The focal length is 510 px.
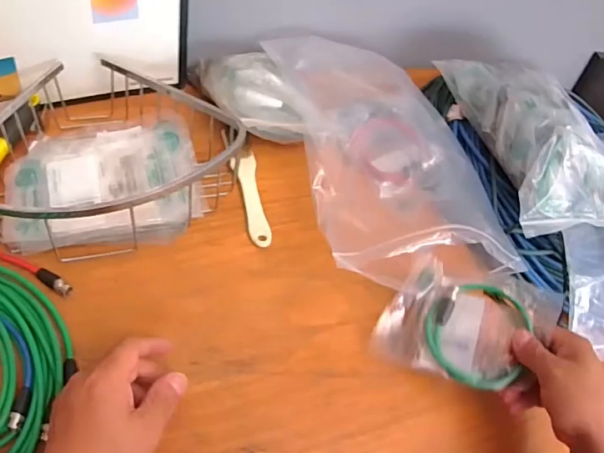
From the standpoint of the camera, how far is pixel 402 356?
0.442 metres

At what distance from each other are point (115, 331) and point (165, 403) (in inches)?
4.13

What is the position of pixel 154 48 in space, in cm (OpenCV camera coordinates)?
(-16.3, -20.7, 54.7)

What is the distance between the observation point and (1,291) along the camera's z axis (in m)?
0.405

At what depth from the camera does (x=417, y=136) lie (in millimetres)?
588

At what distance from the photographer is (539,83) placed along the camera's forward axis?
0.582m

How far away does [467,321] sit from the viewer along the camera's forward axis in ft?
1.505

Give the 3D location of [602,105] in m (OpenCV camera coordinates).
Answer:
(0.665, -0.266, 0.961)

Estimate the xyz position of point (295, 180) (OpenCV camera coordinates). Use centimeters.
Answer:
(-0.7, -4.9, 55.2)

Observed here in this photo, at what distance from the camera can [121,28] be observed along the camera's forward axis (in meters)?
0.508

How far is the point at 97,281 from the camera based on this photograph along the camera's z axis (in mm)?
442

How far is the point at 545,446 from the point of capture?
0.424 meters

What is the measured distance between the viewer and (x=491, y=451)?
1.410 feet
